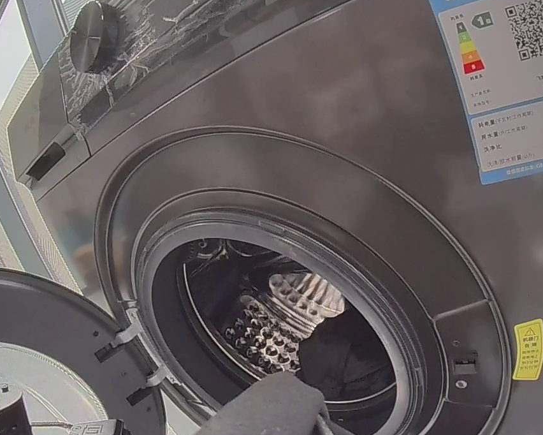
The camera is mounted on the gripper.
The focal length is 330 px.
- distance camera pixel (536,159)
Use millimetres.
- Its depth is about 141 mm.
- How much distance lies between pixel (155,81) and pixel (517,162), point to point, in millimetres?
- Just about 239 mm.
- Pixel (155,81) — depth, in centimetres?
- It's roughly 22.9 cm from the lens.
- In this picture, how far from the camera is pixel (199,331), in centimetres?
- Estimated at 45.0 cm.
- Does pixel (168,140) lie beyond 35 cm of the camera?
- No
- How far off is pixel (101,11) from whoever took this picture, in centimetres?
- I'd estimate 22.1 cm.
